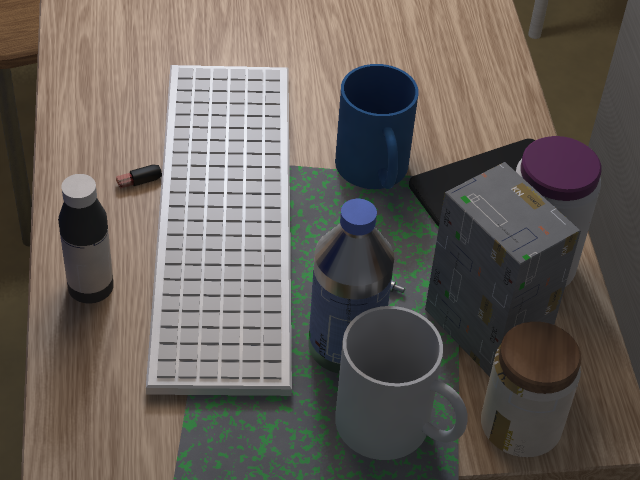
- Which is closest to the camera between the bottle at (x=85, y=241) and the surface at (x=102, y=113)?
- the bottle at (x=85, y=241)
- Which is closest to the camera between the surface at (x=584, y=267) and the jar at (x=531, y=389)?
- the jar at (x=531, y=389)
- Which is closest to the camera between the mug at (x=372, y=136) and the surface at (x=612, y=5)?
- the mug at (x=372, y=136)
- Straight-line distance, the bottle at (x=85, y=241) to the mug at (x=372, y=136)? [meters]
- roughly 0.31 metres
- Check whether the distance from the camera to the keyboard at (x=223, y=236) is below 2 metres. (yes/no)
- yes
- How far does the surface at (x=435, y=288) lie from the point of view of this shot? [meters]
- roughly 1.26 metres
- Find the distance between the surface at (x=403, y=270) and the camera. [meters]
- roughly 1.33 metres
